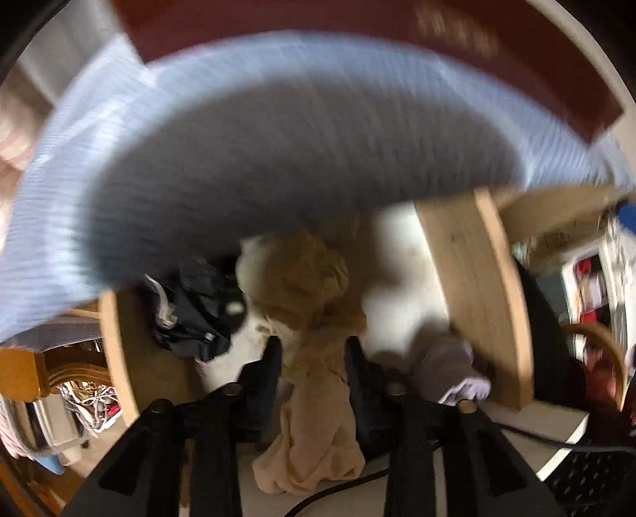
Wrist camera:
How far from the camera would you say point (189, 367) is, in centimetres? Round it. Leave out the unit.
18
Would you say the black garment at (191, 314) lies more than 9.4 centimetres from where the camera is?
Yes
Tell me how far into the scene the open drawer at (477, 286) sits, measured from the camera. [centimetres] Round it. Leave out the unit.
14
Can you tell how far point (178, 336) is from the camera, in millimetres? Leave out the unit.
146
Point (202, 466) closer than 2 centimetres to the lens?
No
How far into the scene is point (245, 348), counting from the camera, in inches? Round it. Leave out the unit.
7
